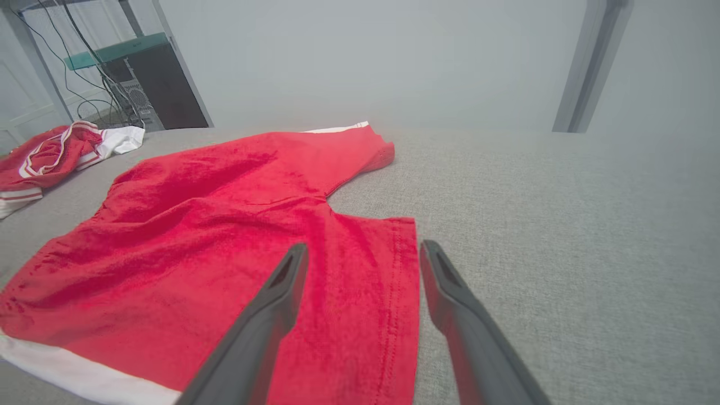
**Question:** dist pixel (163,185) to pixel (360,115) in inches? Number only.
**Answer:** 20.9

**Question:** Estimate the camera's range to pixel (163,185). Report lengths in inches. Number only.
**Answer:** 10.0

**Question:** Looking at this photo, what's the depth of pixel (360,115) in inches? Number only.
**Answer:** 27.3

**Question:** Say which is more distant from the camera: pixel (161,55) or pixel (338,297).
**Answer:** pixel (161,55)

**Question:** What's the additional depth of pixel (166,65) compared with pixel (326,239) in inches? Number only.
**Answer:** 46.3

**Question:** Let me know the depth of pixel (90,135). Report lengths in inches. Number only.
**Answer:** 17.5

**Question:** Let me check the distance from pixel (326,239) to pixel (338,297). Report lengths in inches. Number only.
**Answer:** 1.9

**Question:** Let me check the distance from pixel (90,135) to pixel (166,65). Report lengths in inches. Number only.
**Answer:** 49.7

